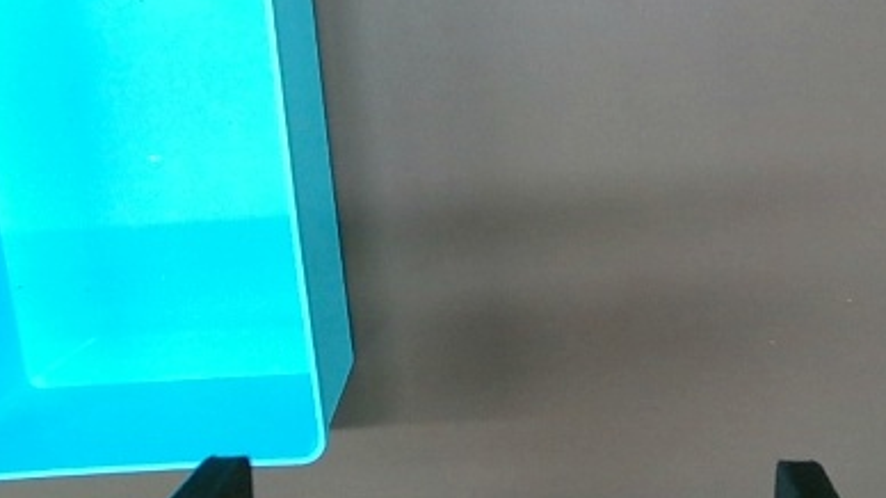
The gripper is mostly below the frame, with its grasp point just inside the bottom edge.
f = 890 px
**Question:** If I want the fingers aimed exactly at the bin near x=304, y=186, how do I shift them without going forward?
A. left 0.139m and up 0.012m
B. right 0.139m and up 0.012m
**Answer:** A

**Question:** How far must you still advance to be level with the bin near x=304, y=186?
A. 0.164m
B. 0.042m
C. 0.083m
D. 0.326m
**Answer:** D

